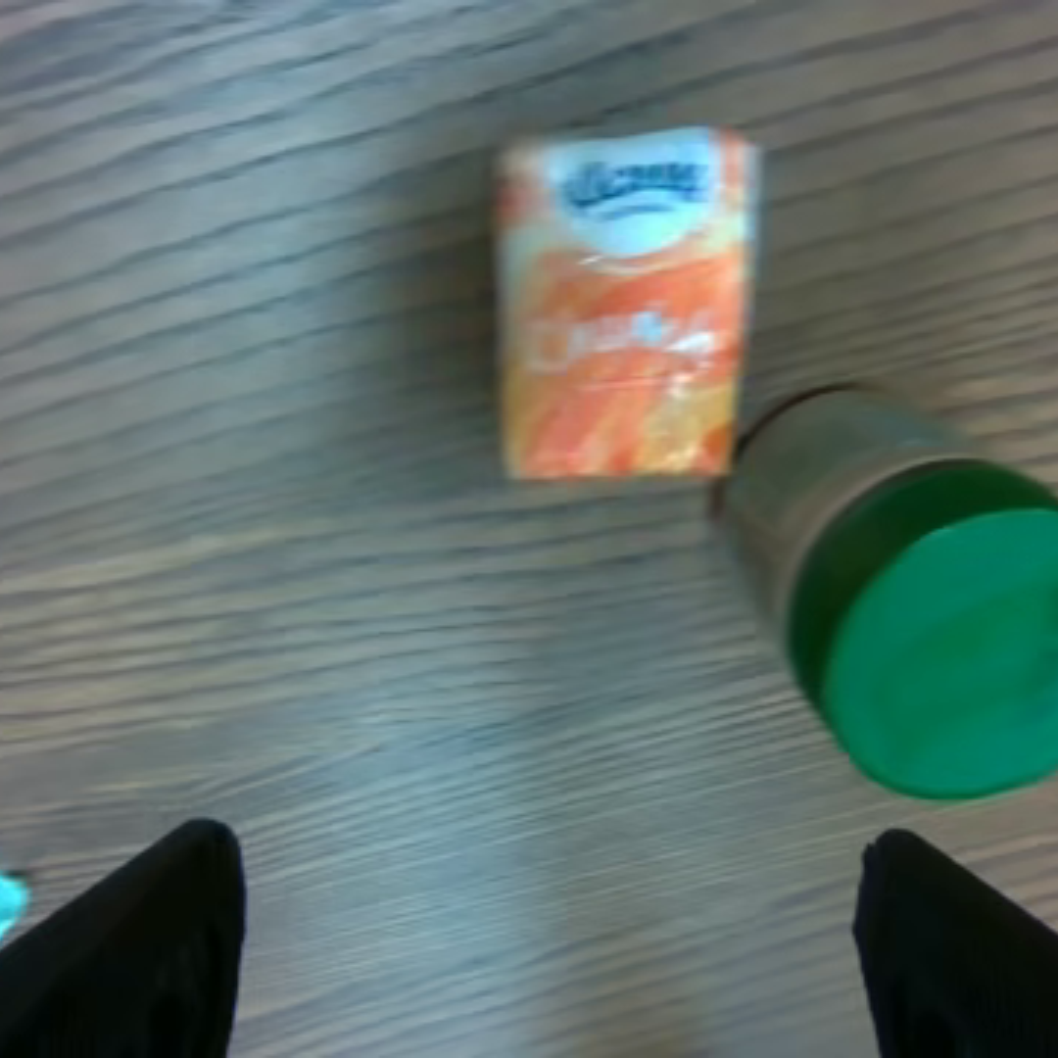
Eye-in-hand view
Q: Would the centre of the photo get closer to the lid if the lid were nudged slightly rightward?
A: no
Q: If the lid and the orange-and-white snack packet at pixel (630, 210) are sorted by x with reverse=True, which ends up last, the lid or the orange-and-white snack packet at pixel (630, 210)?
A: the orange-and-white snack packet
